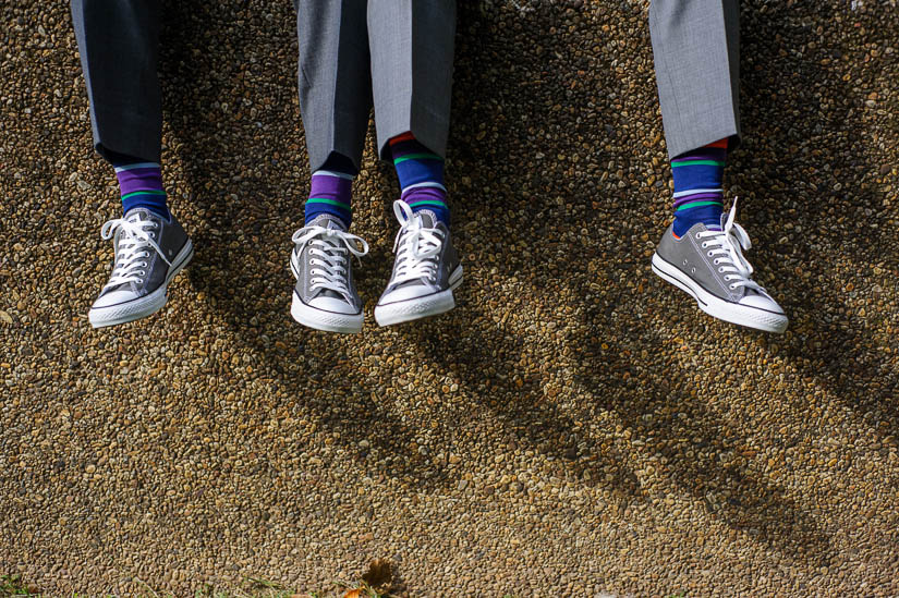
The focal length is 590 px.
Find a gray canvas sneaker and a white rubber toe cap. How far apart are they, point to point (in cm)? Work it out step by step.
Gray canvas sneaker: at (718, 275), depth ≈ 97.7 cm
White rubber toe cap: at (408, 293), depth ≈ 92.5 cm
Difference in the image plane ≈ 50.9 cm
Depth difference = 97.7 - 92.5 = 5.2 cm
Distance = √(difference in the image plane² + depth difference²) = √(50.9² + 5.2²) = 51.2 cm
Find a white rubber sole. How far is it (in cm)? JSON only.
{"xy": [720, 304], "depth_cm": 97.7}
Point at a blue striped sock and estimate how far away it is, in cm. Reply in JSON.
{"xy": [699, 187], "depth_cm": 99.2}
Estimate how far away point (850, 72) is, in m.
1.072
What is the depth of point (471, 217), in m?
1.135
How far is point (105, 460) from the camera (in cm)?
121.7
